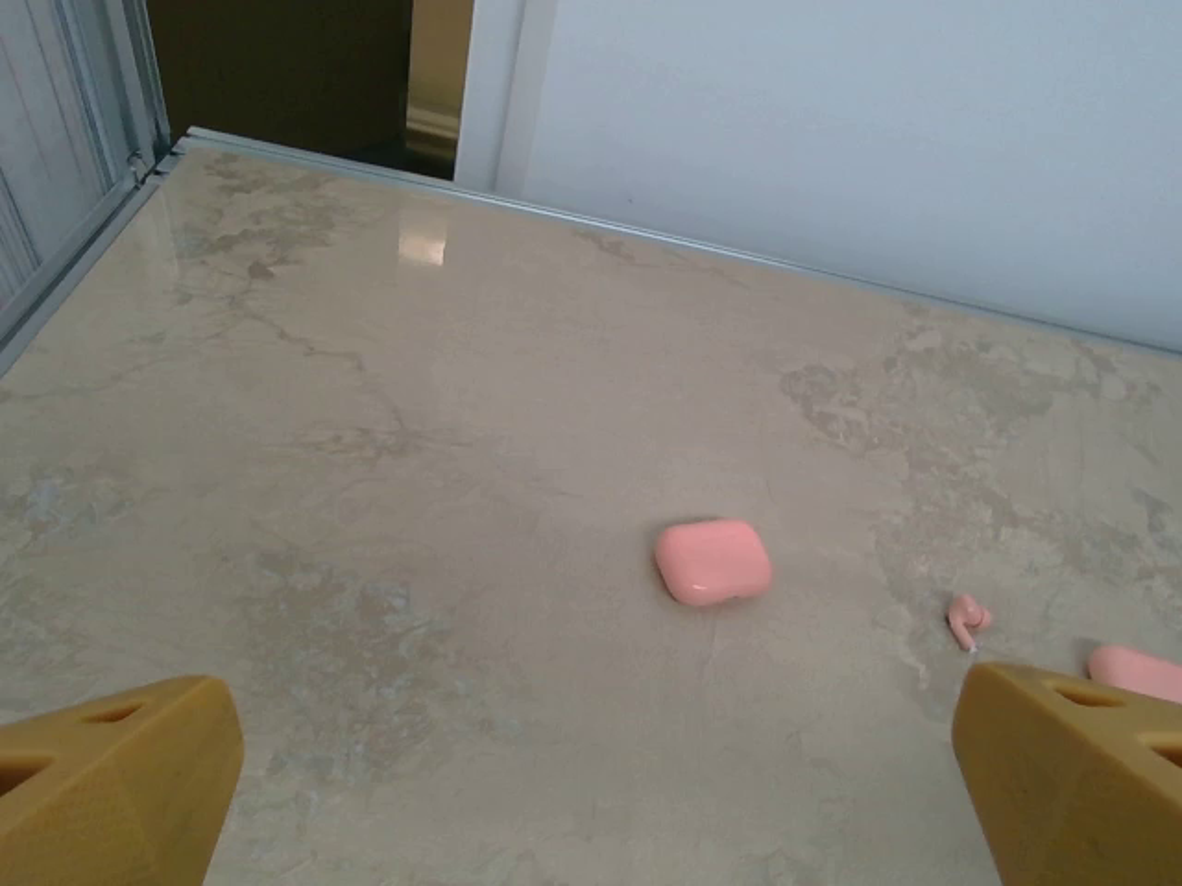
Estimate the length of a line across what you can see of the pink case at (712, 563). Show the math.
Physical size ≈ 4.2 cm
Edges: (705, 523), (720, 601)
Apparent size = √((720 - 705)² + (601 - 523)²) = 79 px
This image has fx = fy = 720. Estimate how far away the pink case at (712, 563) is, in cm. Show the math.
Depth = focal length · physical size / apparent size = 720 · 4.2 / 79 = 38.3 cm
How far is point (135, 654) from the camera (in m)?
0.295
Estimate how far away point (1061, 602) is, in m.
0.435
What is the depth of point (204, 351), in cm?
41.0
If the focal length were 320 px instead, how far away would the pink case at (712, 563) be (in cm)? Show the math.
Depth = focal length · physical size / apparent size = 320 · 4.2 / 79 = 17.0 cm
